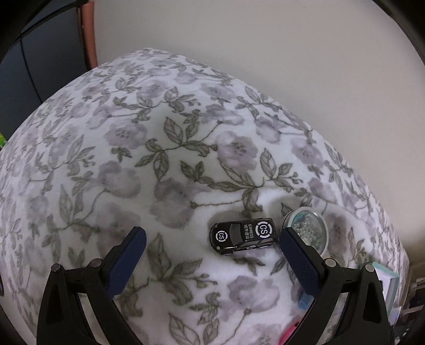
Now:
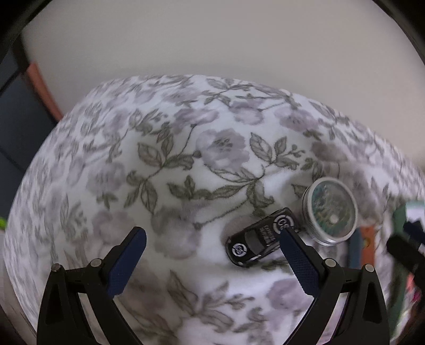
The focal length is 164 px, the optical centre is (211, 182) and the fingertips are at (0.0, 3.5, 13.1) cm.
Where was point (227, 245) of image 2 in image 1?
[212, 229]
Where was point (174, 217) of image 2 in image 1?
[176, 190]
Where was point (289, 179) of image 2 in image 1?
[280, 198]
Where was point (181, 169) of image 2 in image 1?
[197, 154]
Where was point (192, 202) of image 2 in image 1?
[196, 184]
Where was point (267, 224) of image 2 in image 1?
[251, 224]
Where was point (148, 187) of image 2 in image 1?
[163, 157]
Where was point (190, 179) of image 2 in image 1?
[201, 165]
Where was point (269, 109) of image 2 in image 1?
[287, 135]
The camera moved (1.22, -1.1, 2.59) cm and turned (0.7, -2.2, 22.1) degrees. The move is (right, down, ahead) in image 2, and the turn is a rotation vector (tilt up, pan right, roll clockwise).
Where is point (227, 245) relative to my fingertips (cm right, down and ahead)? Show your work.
In image 1: (212, 229)
Lens distortion: too large to triangulate
Depth by eye ≈ 13.7 cm
Right of the camera ≈ 1.4 cm
Down from the camera ≈ 5.6 cm
From the fingertips = (right, down, depth) - fingertips = (1.4, 5.6, 13.7) - (0.0, 3.5, 13.1) = (1.4, 2.1, 0.6) cm
Between the fingers? no
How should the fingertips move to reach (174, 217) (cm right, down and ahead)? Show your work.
In image 1: (176, 190)
Lens distortion: too large to triangulate
Depth by eye ≈ 16.3 cm
Right of the camera ≈ -3.9 cm
Down from the camera ≈ 3.7 cm
From the fingertips = (right, down, depth) - fingertips = (-3.9, 3.7, 16.3) - (0.0, 3.5, 13.1) = (-3.9, 0.2, 3.2) cm
Between the fingers? no
